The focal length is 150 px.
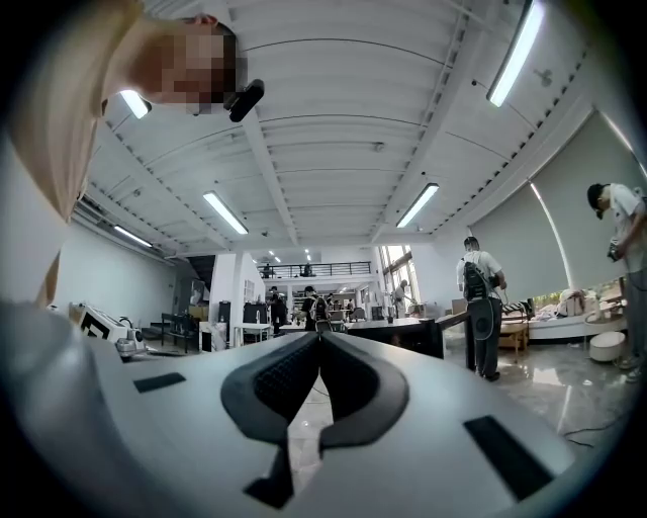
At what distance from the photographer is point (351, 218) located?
3.231m

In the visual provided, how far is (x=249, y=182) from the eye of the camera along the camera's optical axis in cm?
212.0

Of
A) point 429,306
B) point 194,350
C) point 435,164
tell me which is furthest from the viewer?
point 429,306

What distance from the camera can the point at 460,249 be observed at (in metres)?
3.020

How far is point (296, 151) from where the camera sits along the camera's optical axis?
1.676 metres

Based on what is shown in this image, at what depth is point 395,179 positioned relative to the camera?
2148 mm

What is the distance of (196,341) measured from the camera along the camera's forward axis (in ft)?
10.214

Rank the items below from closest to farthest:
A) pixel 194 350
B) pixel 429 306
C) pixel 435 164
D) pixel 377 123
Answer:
1. pixel 377 123
2. pixel 435 164
3. pixel 194 350
4. pixel 429 306

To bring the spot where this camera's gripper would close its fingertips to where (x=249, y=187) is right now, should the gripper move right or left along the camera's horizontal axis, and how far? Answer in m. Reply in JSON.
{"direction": "left", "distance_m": 1.161}

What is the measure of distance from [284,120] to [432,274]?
497.2 cm

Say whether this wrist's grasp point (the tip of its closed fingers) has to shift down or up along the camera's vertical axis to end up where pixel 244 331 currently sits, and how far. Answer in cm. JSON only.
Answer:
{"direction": "down", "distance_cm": 170.1}

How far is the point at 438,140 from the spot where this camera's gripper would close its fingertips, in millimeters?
2318

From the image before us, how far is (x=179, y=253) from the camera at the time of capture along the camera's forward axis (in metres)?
3.872

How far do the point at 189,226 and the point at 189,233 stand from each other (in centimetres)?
43.0

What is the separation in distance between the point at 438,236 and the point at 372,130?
369.1 centimetres

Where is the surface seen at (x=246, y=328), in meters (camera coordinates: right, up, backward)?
(-1.748, -1.548, -3.223)

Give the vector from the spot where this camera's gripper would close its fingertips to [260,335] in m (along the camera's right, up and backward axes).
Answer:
(-1.410, -1.661, -3.150)

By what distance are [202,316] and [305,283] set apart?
3.133 metres

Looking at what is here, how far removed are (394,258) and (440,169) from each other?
335.1 cm

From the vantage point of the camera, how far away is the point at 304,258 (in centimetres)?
449.1

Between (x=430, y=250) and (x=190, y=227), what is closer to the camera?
(x=190, y=227)

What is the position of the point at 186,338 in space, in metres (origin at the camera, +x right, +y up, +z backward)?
(-3.546, -2.012, -3.017)

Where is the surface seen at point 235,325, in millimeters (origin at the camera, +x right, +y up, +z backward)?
(-2113, -1554, -3335)

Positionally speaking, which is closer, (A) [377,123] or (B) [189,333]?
(A) [377,123]

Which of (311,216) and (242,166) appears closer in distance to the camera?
(242,166)

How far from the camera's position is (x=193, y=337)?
3212mm

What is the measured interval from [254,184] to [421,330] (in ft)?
8.806
